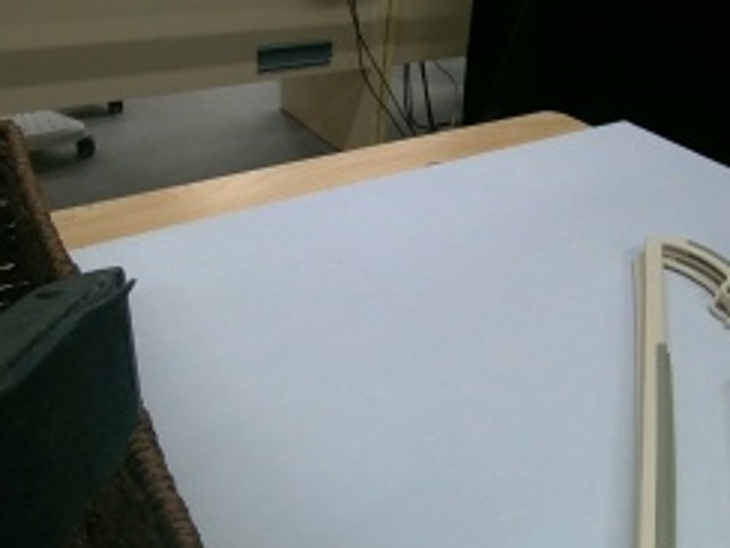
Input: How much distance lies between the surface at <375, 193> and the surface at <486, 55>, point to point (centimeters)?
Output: 116.9cm
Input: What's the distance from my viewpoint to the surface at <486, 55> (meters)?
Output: 1.576m
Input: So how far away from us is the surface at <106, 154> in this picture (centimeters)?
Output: 190.6cm
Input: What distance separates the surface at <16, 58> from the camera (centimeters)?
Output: 130.9cm
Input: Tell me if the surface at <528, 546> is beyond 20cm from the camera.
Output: Yep
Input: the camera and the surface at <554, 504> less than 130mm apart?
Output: Nope
